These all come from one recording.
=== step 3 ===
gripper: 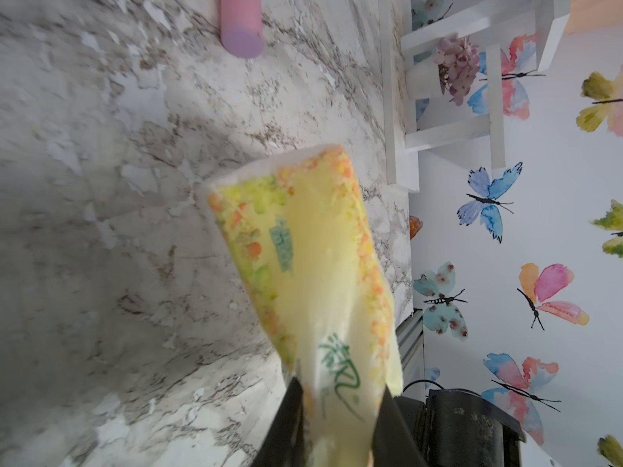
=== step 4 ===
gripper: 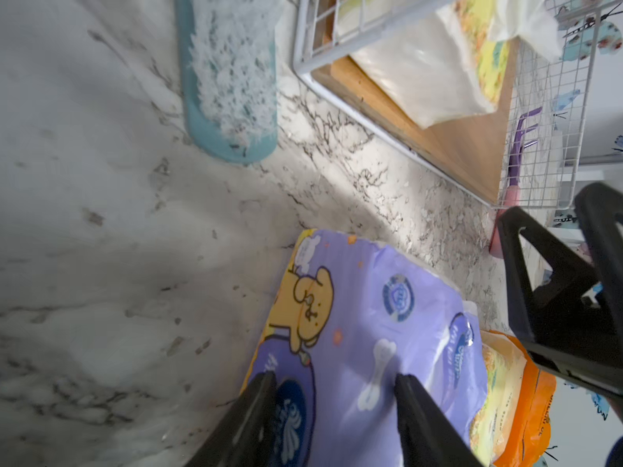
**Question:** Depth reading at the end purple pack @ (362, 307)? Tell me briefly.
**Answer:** Roughly 8.0 cm from the viewpoint.

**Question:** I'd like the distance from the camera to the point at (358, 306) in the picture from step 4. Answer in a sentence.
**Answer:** It's about 8.0 cm away.

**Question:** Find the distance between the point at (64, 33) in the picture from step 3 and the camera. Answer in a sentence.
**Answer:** I'd estimate 11.7 cm.

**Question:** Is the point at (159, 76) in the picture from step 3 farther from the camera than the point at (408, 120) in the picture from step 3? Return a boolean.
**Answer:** False

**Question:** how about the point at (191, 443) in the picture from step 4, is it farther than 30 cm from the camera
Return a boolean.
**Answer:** False

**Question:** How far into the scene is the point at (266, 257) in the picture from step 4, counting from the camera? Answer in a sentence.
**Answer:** It's about 11.9 cm away.

